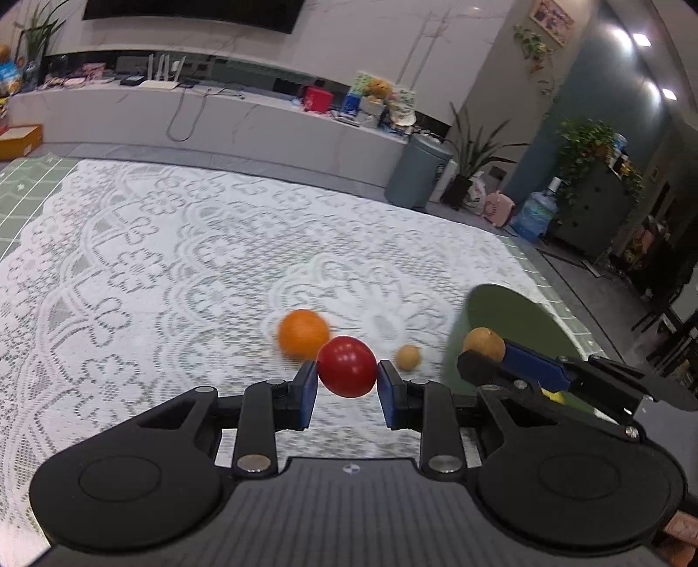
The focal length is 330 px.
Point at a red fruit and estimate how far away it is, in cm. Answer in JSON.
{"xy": [347, 365], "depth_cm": 14.5}
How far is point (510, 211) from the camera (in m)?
2.122
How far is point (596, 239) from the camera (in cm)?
268.4
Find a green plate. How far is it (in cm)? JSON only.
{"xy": [515, 319], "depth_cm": 37.2}
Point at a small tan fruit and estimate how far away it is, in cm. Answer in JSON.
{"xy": [408, 356], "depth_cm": 30.8}
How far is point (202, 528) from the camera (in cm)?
4.0
